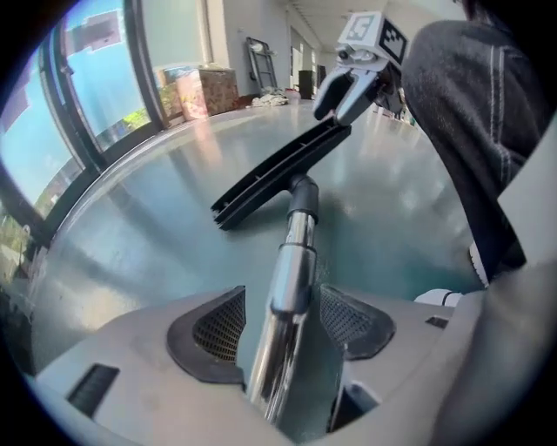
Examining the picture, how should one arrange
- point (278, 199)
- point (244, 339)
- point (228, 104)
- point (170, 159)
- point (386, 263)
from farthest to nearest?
point (228, 104) > point (170, 159) > point (278, 199) > point (386, 263) > point (244, 339)

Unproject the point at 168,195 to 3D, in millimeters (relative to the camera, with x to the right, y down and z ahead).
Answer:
(-269, -64, 246)

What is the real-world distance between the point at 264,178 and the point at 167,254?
188 millimetres

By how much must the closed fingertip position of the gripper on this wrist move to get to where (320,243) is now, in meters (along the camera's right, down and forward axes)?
(0.042, -0.025, 0.065)

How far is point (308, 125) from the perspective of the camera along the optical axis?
0.56 m

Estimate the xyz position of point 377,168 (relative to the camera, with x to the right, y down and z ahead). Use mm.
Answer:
(258, -150, 304)

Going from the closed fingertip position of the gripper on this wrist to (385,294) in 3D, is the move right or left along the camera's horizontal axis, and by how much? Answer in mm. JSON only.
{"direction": "right", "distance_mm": 122}

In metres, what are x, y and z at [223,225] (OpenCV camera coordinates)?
(-0.087, 0.003, 0.179)

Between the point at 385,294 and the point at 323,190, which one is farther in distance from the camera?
the point at 323,190

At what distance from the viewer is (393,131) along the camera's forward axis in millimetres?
704

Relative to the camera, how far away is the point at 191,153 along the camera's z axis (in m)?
0.39

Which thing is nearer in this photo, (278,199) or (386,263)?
(386,263)

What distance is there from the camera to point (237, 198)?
173mm

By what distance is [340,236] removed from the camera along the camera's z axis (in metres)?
0.18

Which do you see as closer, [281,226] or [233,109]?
[281,226]

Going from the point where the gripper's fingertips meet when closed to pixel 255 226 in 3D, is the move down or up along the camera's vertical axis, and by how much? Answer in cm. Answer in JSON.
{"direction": "up", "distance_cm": 4.9}

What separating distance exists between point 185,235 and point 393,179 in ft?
1.56

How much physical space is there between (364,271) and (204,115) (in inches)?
67.07

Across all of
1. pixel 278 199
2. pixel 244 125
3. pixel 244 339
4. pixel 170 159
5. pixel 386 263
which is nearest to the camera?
pixel 244 339

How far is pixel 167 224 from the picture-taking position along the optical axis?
19.6 centimetres

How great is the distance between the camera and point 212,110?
1.02 metres

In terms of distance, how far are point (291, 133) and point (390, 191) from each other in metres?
0.41

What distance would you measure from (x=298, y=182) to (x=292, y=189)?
1.3 centimetres

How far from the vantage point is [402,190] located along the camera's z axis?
0.818 feet

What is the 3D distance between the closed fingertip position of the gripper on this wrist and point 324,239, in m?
0.09

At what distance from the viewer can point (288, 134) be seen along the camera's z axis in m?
0.45

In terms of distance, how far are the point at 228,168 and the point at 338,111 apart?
0.866 feet
